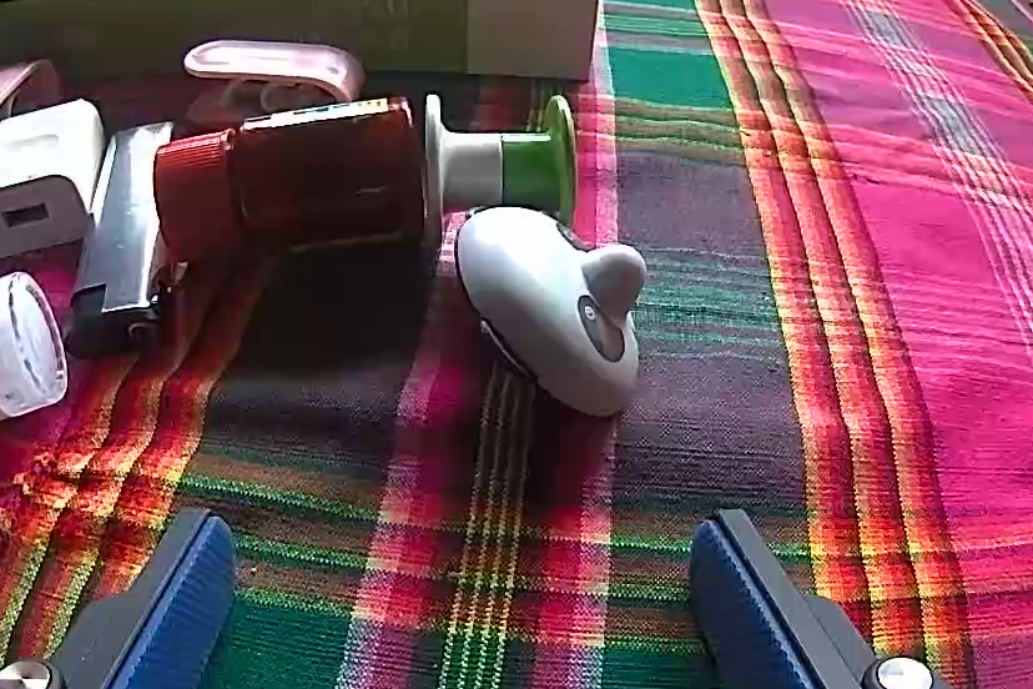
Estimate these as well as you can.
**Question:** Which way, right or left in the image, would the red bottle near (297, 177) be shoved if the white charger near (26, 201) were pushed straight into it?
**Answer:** right

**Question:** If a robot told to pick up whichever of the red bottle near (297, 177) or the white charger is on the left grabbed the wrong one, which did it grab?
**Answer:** the red bottle

